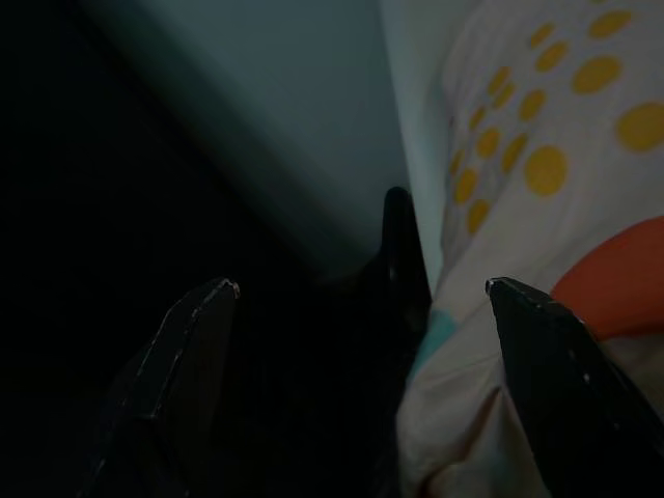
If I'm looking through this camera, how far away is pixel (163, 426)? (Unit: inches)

Its depth is about 2.7 inches.

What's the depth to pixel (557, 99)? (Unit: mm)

Looks like 165 millimetres.

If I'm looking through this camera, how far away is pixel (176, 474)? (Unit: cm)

Estimated at 7.0 centimetres.

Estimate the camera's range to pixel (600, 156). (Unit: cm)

Roughly 13.7 centimetres.

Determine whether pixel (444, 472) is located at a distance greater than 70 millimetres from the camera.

Yes.

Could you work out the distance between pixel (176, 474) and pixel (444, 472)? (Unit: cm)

About 8.1 centimetres, straight-line.

